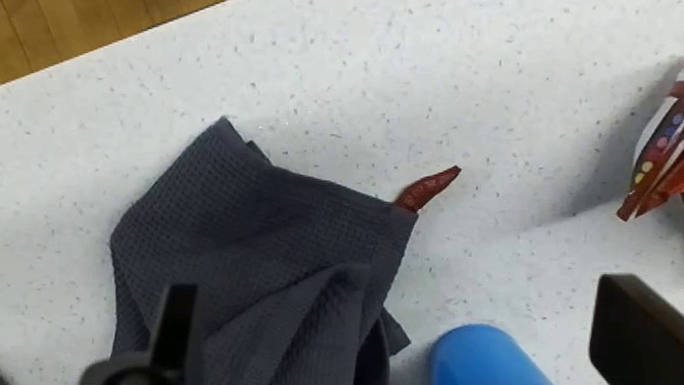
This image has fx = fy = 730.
What's the depth to the crumpled dark grey cloth at (275, 264) (meters)? Reply in plain English. Answer: Depth: 0.423 m.
Is the camera more than 0.3 m away from point (89, 351)? Write 1 for yes and 0 for no. Answer: 1
Distance of the crumpled dark grey cloth at (275, 264) relative to point (624, 319) (meters)? Reply in plain English. Answer: That's roughly 0.287 m.
How much distance separates the camera from point (113, 69) (meters)? Reply in plain English. Answer: Maybe 0.406 m.
